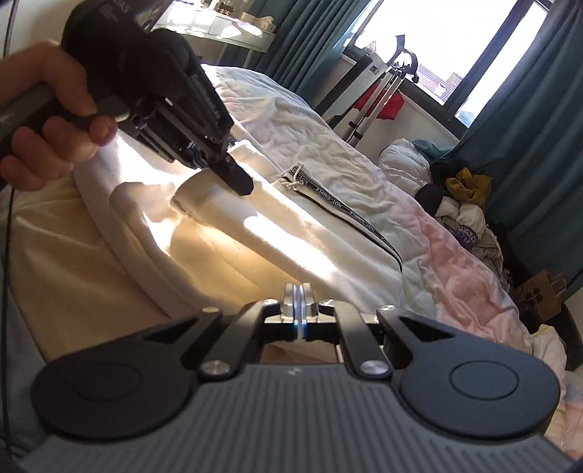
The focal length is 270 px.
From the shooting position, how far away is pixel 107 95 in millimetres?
127

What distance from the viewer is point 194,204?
0.202 metres

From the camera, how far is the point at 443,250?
53.3cm

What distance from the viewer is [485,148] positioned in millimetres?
1181

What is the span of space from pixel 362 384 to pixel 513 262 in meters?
1.765

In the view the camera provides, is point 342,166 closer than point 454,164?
Yes

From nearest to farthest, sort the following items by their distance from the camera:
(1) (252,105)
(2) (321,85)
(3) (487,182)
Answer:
(1) (252,105)
(3) (487,182)
(2) (321,85)

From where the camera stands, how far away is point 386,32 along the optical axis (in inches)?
56.43

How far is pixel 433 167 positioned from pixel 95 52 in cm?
133.7

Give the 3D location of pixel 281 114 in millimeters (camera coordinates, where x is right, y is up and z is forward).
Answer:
(-33, 257, 586)

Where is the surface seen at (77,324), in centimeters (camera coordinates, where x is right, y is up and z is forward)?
(-15.5, -7.0, 13.6)

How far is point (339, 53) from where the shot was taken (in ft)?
4.940

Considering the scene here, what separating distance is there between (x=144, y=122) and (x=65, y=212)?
0.412 ft

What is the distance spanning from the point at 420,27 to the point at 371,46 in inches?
15.67

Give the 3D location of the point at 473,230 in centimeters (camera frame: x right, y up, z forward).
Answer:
(74.8, -1.8, 96.7)

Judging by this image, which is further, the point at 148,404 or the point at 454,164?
the point at 454,164

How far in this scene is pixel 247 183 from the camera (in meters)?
0.214

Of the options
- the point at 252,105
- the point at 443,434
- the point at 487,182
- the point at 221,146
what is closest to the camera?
the point at 443,434

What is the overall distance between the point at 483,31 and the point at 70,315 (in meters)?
2.174

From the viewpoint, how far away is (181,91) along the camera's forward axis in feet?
0.450

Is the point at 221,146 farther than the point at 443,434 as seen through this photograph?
Yes

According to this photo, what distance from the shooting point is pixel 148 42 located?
10.7 cm
